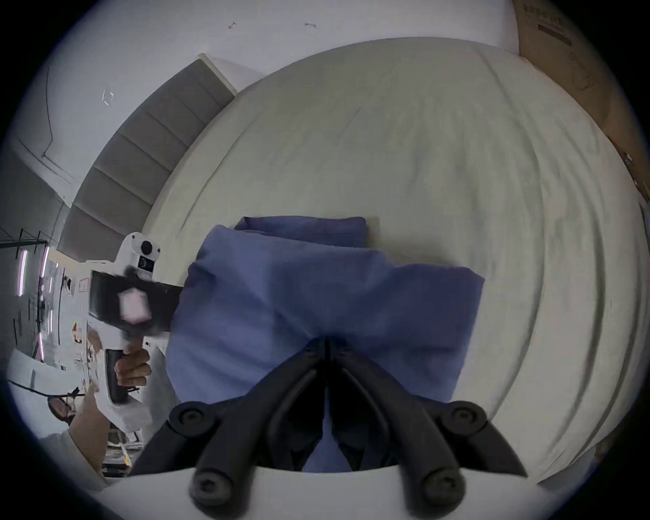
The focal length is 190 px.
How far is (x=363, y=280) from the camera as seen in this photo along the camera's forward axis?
11.9cm

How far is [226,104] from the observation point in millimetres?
730

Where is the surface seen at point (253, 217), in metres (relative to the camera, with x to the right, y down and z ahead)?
(-0.078, -0.047, 0.198)

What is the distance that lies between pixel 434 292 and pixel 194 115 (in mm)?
1114

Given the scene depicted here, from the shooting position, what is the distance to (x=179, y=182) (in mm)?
427

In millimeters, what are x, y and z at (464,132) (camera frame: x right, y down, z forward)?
(145, -133, 134)

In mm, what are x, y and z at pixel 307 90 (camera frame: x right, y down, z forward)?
(-36, -361, 304)

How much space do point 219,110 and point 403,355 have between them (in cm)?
120.7

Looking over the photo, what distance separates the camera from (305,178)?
191 millimetres

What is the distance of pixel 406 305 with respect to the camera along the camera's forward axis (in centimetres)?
10.5

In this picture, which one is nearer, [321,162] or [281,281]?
[281,281]

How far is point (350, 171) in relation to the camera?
0.170m

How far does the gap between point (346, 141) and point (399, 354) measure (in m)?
0.210

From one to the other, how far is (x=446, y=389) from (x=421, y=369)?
24mm

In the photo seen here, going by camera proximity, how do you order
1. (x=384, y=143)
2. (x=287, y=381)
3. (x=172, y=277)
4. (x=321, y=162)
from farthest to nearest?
(x=172, y=277) → (x=321, y=162) → (x=384, y=143) → (x=287, y=381)

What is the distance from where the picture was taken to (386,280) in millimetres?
114

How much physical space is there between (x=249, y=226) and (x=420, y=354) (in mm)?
191

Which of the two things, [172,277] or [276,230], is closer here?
[276,230]

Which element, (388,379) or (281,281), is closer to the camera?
(388,379)

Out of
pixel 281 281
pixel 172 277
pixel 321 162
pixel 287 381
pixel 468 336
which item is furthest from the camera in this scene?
pixel 172 277

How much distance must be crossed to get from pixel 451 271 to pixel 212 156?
0.504m

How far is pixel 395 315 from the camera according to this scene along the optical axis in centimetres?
10.6

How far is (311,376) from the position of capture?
0.070 meters
